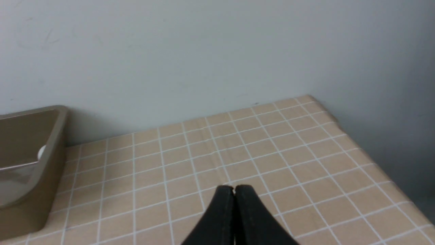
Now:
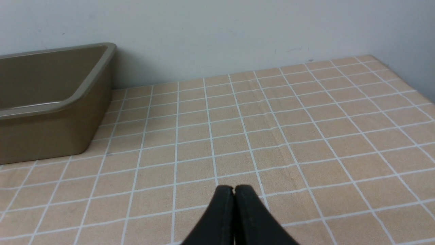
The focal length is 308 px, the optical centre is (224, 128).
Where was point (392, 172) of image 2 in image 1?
[325, 225]
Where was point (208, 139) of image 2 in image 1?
[165, 201]
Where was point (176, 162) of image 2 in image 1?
[135, 232]
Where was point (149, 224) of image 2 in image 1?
out of view
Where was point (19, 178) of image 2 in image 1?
out of view
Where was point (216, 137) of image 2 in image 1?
[172, 199]
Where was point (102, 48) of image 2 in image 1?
[54, 113]
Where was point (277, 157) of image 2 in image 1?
hidden
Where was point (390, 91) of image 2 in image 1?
[324, 135]
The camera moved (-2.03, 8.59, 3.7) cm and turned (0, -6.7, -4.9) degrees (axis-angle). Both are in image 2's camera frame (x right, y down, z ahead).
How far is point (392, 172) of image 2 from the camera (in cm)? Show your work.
Same point in image 1: (325, 225)
Lens distortion: small
With the camera's turn undone = (325, 225) rotated by (0, 6.7, 4.9) degrees = (357, 240)
Parallax in y = 240 - 172 = 68 px
Pixels from centre = 240 - 128 = 112 px
Depth = (focal length * move down - pixels from centre * move ahead) / parallax = (308 * 8.59 - 112 * 3.7) / 68 = (2645.72 - 414.4) / 68 = 2231.32 / 68 = 32.8 cm
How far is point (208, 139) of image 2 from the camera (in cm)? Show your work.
Same point in image 1: (165, 201)
Lens distortion: small
With the camera's turn undone = (165, 201) rotated by (0, 6.7, 4.9) degrees = (196, 196)
Parallax in y = 196 - 139 = 57 px
Pixels from centre = 196 - 128 = 68 px
Depth = (focal length * move down - pixels from centre * move ahead) / parallax = (308 * 8.59 - 68 * 3.7) / 57 = (2645.72 - 251.6) / 57 = 2394.12 / 57 = 42.0 cm
